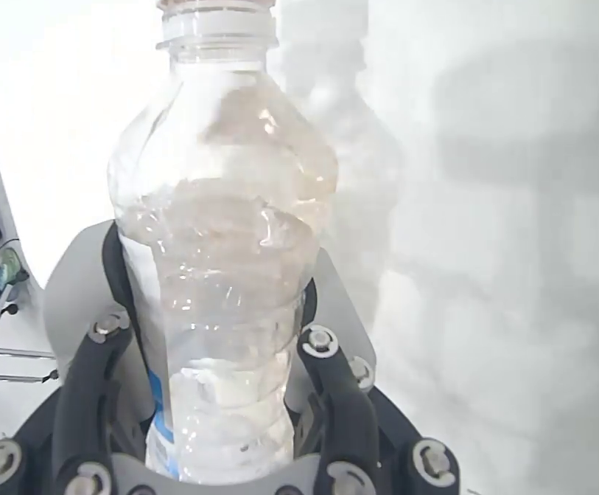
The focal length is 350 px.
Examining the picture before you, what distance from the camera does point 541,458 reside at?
152mm

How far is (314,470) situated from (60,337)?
71mm

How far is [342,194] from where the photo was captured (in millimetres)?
144

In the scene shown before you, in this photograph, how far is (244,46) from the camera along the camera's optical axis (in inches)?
3.35

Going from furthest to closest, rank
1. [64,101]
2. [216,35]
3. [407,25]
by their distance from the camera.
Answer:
[64,101] → [407,25] → [216,35]

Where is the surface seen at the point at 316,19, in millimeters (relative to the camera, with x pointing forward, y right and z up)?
(125, 6, 79)

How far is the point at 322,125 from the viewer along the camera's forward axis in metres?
0.14

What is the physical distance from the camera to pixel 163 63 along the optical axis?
0.15m

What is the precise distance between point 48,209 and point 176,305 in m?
0.21

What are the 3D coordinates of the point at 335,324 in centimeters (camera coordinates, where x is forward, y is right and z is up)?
(10.3, 1.0, -2.1)

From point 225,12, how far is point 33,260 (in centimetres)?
29.9

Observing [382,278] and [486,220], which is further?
[382,278]

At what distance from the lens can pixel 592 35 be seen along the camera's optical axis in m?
0.10

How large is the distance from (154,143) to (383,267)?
0.10 metres

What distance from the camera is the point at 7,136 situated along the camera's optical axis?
22.1 cm

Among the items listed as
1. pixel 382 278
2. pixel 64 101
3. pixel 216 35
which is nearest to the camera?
pixel 216 35

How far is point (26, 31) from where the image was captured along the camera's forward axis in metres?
0.18

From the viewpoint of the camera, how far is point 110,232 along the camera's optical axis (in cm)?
10.4

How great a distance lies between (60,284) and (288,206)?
69 millimetres

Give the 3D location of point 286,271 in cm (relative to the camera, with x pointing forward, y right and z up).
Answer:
(9.7, -0.4, -0.6)

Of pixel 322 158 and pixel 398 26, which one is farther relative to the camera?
pixel 398 26

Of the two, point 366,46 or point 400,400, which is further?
point 400,400

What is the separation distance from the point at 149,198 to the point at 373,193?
86mm
